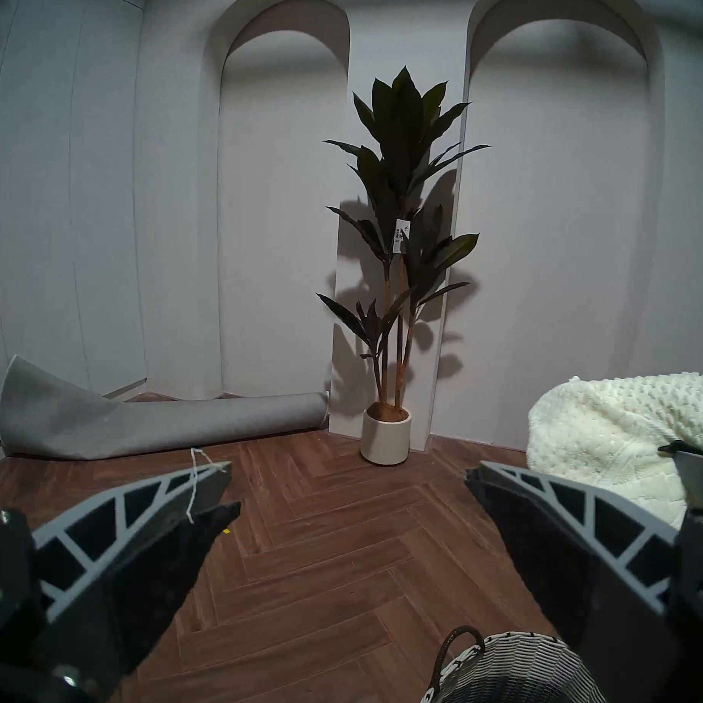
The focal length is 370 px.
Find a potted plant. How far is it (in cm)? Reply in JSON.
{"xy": [404, 119], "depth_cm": 116.2}
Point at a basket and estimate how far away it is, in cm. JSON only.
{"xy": [523, 680], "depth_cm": 55.9}
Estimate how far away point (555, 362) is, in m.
1.685
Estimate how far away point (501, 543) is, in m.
1.198
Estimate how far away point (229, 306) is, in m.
2.132
